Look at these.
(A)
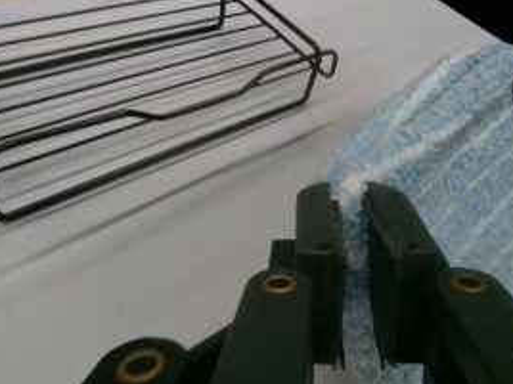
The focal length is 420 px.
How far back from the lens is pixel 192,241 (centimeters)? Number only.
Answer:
21.6
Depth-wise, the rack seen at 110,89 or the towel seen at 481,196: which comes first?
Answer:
towel
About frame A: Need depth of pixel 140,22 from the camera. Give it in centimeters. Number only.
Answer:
33.5
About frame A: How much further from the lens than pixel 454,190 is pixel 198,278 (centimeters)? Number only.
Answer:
7.9
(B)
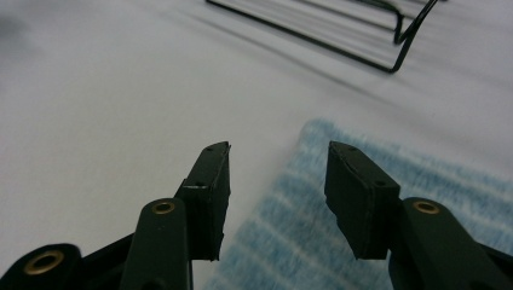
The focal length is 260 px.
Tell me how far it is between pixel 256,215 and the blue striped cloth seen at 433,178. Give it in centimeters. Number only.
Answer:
10.0
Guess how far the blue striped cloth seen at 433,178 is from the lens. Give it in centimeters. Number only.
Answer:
14.3
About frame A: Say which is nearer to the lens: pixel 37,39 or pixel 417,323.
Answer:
pixel 417,323
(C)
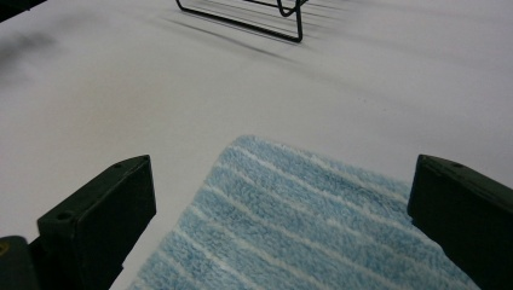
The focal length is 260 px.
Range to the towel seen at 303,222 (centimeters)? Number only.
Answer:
14.5
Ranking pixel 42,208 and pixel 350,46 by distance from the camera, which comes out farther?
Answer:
pixel 350,46
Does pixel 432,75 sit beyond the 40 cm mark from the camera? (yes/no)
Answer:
no
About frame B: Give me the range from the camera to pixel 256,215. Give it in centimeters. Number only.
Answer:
14.3
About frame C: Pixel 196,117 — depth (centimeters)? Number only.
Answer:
21.7
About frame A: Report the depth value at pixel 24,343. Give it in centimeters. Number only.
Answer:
17.7
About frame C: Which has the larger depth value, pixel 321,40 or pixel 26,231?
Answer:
pixel 321,40
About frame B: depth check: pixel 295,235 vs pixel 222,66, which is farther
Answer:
pixel 222,66
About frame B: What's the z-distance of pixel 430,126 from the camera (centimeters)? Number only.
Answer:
16.1
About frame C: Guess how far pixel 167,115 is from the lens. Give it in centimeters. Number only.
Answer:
22.6
